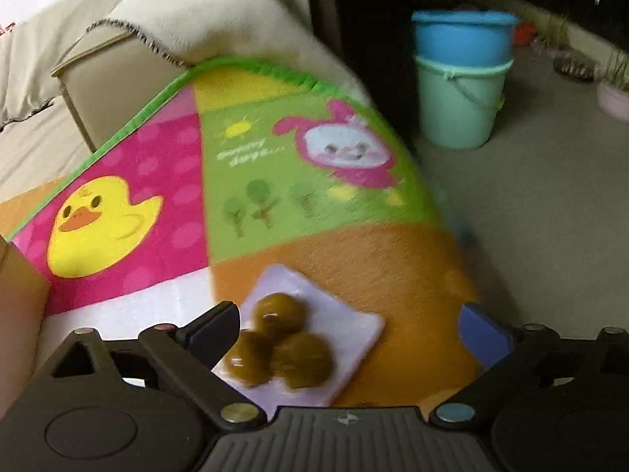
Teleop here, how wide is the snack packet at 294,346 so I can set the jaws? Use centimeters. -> I'd put it at 2.8cm.
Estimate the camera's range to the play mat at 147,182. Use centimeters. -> Somewhere near 28.1cm.
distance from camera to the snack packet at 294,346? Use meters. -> Looks like 0.155m.
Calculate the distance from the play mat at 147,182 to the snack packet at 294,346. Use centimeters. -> roughly 21.5cm
